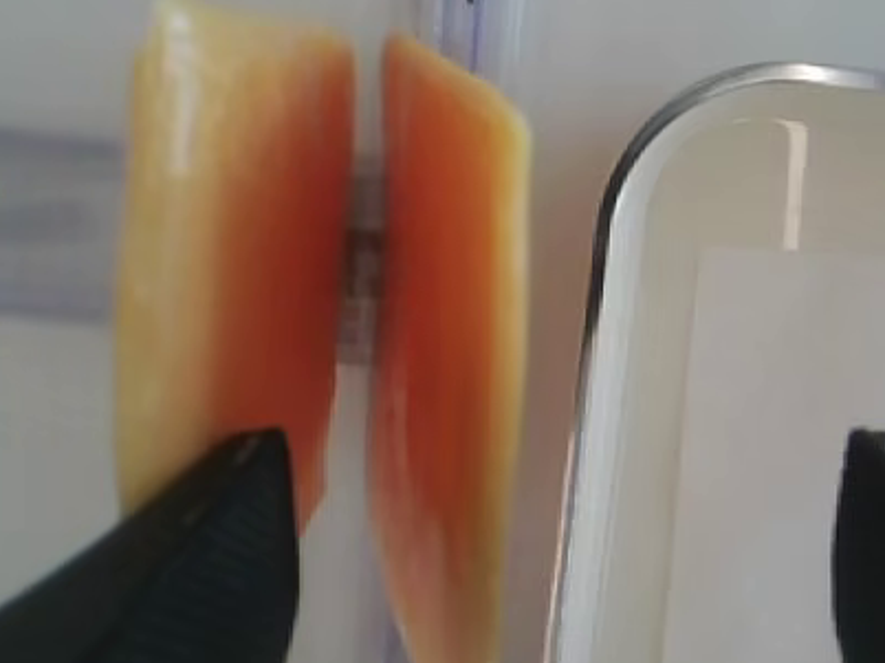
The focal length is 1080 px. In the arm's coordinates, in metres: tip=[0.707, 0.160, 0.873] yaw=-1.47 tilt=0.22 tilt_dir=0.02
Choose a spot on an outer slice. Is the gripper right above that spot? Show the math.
Outer slice: pixel (230, 296)
Going straight down, the gripper lands at: (552, 305)
Error right in the image ~ -0.037 m
Error up in the image ~ 0.021 m
Image right, in the arm's axes = (cos(yaw), sin(yaw)) = (cos(-1.47), sin(-1.47)) = (0.101, -0.995)
Image up, in the arm's axes = (-sin(yaw), cos(yaw)) = (0.995, 0.101)
Move = error right * image right + error up * image up = -0.037 * (0.101, -0.995) + 0.021 * (0.995, 0.101) = (0.017, 0.039) m
Target = tip + move = (0.707, 0.160) + (0.017, 0.039) = (0.724, 0.199) m
Length of the move = sqrt(0.017**2 + 0.039**2) = 0.043 m
Lined up (within 0.02 m)? 0.043 >= 0.02, so no
